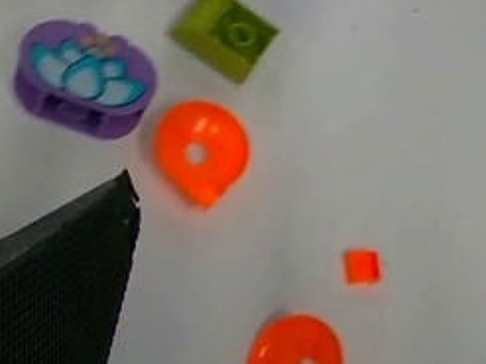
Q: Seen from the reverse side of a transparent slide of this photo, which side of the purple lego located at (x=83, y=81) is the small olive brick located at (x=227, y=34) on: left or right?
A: left
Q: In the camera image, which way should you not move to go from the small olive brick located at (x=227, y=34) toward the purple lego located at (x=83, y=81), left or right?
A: right
